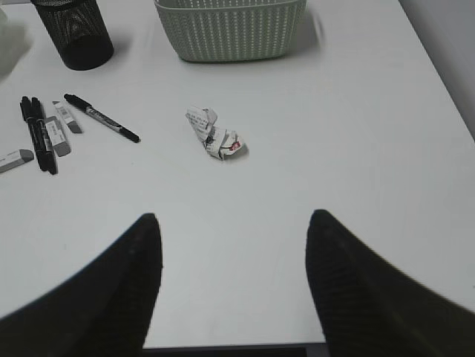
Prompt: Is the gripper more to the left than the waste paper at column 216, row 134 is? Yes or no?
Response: no

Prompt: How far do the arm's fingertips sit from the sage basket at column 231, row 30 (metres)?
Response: around 0.405 m

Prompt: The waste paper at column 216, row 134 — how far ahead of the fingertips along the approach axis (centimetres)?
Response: around 30.2 cm

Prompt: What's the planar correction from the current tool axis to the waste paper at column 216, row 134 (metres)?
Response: left: 0.017 m / down: 0.070 m

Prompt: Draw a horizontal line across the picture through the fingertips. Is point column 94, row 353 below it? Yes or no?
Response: yes

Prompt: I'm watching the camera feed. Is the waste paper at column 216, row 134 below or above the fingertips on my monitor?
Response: above

